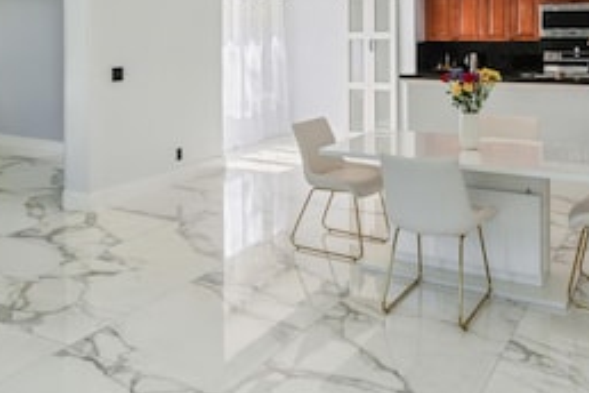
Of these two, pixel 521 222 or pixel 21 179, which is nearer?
pixel 521 222

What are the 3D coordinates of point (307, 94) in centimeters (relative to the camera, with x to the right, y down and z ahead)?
(17, -141, 971)

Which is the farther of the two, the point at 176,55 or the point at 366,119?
the point at 366,119

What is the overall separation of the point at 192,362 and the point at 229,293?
0.89m

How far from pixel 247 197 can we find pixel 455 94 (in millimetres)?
2736

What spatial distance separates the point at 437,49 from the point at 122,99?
4108 millimetres

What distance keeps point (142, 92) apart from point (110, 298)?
115 inches

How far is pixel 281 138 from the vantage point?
9825 mm

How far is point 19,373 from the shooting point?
9.97ft

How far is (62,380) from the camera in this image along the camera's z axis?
298 cm

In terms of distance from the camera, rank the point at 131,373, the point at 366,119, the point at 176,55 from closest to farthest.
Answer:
1. the point at 131,373
2. the point at 176,55
3. the point at 366,119

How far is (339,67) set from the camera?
9.16 m

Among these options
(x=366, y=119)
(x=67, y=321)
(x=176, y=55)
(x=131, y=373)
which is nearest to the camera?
(x=131, y=373)

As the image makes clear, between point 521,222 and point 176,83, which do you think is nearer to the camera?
point 521,222

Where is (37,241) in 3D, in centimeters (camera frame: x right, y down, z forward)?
(-185, 32, 507)

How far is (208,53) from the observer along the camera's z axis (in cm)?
712

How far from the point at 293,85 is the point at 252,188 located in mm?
3496

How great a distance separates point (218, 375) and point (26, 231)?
292 cm

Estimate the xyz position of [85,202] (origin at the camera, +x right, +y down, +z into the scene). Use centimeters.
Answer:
(-176, 4, 594)

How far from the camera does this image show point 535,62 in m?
8.06

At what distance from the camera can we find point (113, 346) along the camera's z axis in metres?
3.30

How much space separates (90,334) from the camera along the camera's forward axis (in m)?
3.43

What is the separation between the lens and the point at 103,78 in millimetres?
5938
